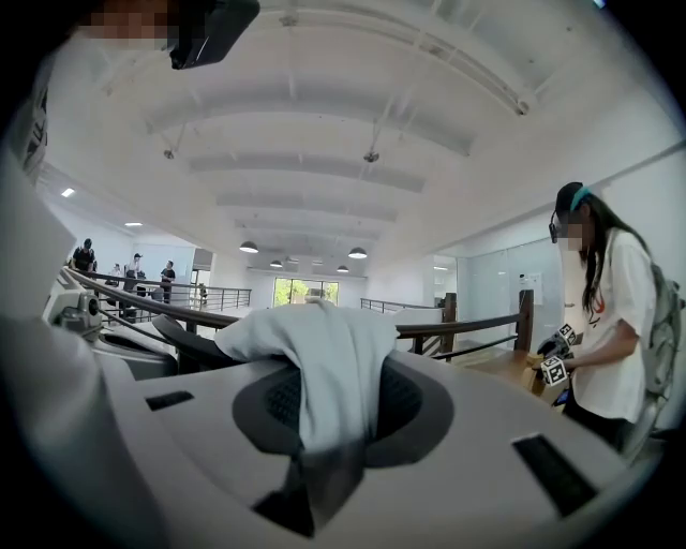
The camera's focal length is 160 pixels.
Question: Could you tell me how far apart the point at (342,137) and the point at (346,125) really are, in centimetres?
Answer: 27.0

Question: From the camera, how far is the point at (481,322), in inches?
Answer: 43.1

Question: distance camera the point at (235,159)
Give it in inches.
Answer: 106.0

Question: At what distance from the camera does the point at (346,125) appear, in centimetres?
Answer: 206.2

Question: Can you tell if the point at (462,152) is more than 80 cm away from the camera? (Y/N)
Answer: Y.

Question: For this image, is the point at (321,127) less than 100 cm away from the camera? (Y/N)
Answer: N.

